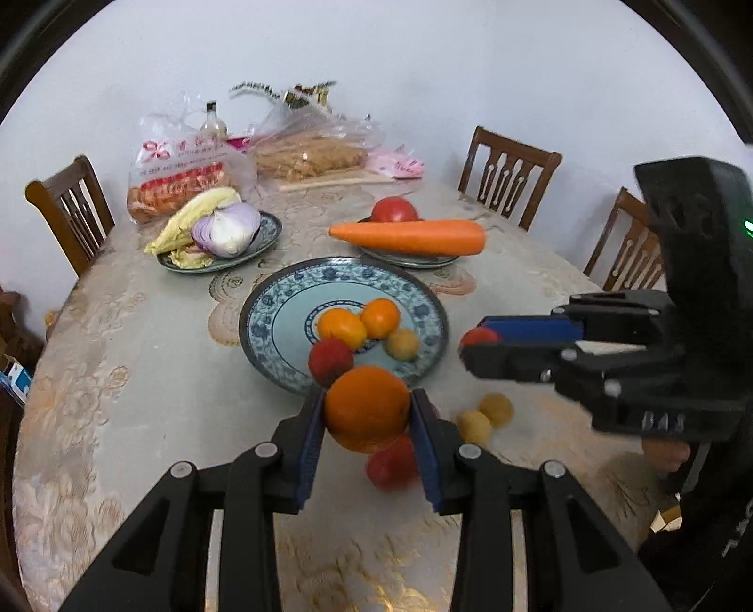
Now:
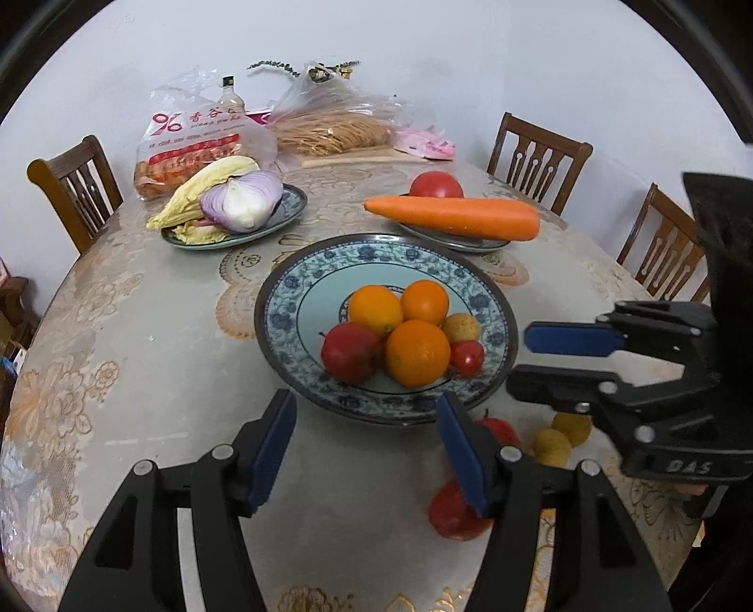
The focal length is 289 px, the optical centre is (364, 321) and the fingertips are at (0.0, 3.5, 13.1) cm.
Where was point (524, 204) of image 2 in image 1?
[473, 221]
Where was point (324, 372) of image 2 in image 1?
[291, 368]
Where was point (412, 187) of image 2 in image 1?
[373, 212]
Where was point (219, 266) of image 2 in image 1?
[209, 287]
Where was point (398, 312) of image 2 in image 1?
[356, 322]
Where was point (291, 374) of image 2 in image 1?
[267, 370]
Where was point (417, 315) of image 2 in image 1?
[372, 324]
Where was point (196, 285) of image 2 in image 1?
[190, 302]
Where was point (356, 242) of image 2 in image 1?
[321, 264]
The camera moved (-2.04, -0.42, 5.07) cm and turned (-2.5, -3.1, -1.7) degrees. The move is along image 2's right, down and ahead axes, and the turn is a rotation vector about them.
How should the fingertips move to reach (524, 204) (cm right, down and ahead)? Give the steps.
Match in image 1: (473, 221)
Lens distortion: too large to triangulate
Estimated depth ≈ 25.3 cm
Right of the camera ≈ 17.0 cm
Down from the camera ≈ -12.5 cm
From the fingertips = (right, down, depth) − fingertips = (17.0, -12.5, 25.3) − (0.0, 3.5, 13.1) = (17.0, -16.0, 12.2) cm
Is that point where the fingertips would close? no
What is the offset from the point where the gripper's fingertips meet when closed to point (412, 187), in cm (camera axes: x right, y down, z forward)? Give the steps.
Match in image 1: (373, 212)
Lens distortion: too large to triangulate
Estimated depth ≈ 30.0 cm
Right of the camera ≈ 5.5 cm
Down from the camera ≈ -15.3 cm
From the fingertips = (right, down, depth) − fingertips = (5.5, -15.3, 30.0) − (0.0, 3.5, 13.1) = (5.5, -18.8, 16.9) cm
Is that point where the fingertips would close? no
